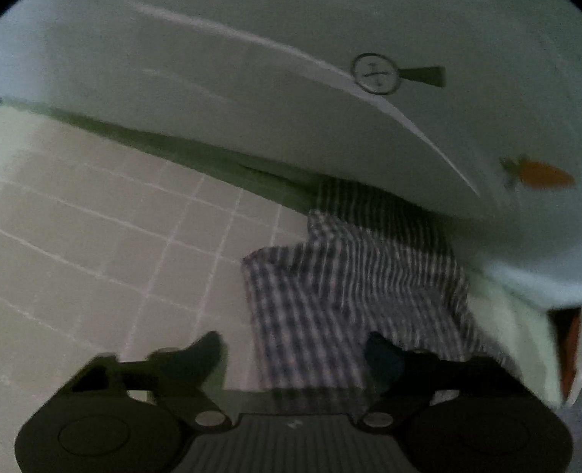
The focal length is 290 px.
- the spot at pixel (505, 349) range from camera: 26.7 cm
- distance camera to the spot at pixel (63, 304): 12.3 cm
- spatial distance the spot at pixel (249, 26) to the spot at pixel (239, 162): 13.4 cm
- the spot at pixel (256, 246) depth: 20.6 cm
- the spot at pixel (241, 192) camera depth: 23.4 cm
